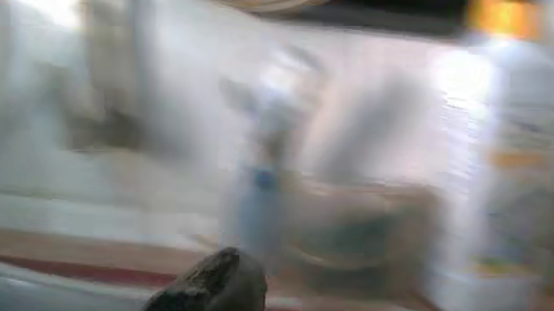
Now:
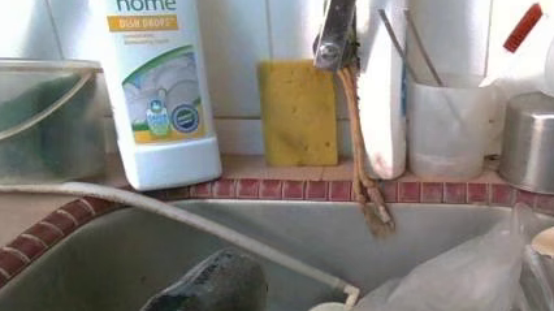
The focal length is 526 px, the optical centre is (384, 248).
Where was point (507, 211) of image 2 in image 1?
out of view
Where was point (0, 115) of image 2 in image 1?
[353, 236]
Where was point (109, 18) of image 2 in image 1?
[493, 153]
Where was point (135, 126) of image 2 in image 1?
[485, 259]
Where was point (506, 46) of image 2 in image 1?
out of view
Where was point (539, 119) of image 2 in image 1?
out of view
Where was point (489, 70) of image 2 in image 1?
out of view
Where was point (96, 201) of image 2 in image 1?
out of view
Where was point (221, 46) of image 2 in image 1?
hidden
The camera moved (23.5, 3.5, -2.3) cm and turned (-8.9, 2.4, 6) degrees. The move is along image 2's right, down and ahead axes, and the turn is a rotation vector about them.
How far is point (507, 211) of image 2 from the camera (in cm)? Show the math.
Same point in image 1: out of view, so can't triangulate
Depth ~ 42.6 cm
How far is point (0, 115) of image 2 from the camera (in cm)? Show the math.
Same point in image 1: (353, 236)
Lens distortion: small
With the camera's turn undone = (353, 236) rotated by (8.9, -2.4, -6) degrees = (325, 158)
Disparity in x = 325 - 0 = 325 px
Pixels from centre = 325 - 384 = -59 px
Depth = (focal length * move right - pixels from centre * move ahead) / disparity = (526 * 23.5 - (-59) * (-2.3)) / 325 = (12361 - 135.7) / 325 = 12225.3 / 325 = 37.6 cm
